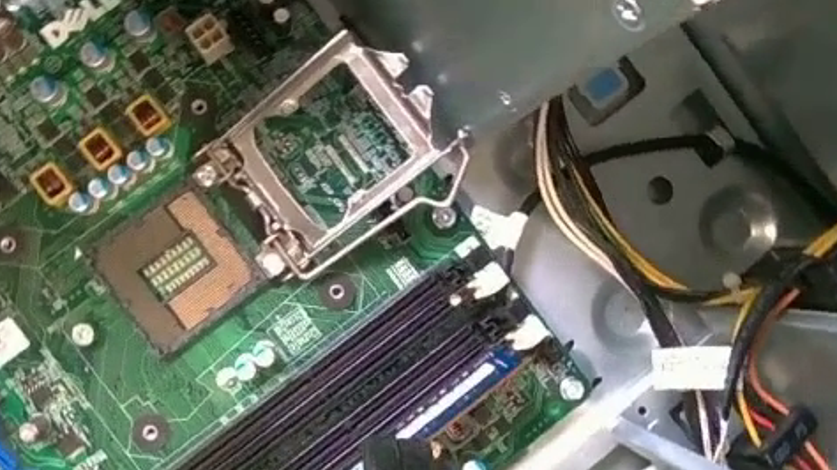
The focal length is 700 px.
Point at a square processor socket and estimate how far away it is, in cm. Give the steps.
Location: (173, 264)
Edge pixels: (138, 220), (214, 319)
Apparent size = √((214 - 138)² + (319 - 220)²) = 125 px
Real size ≈ 4.0 cm
Distance from the camera = focal length × real size / apparent size = 700 × 4.0 / 125 = 22.4 cm
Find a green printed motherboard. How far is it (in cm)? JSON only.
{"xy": [13, 174], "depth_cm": 22.1}
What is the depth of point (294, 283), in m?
0.23
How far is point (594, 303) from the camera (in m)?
0.25
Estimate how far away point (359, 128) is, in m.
0.23
